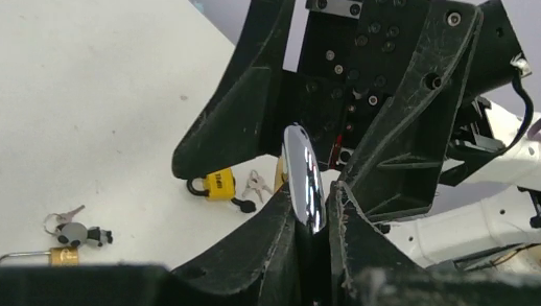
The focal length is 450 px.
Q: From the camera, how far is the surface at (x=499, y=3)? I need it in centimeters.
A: Roughly 26.6 cm.
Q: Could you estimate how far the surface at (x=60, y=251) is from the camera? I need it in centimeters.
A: It's about 52.4 cm away.
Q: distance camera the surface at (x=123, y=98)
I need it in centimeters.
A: It's roughly 67.0 cm from the lens.
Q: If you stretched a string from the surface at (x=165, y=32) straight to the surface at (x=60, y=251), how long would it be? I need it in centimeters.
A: About 39.8 cm apart.
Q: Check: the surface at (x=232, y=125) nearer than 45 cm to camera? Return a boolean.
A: true
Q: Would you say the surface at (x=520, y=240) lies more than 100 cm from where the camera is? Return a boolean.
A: false
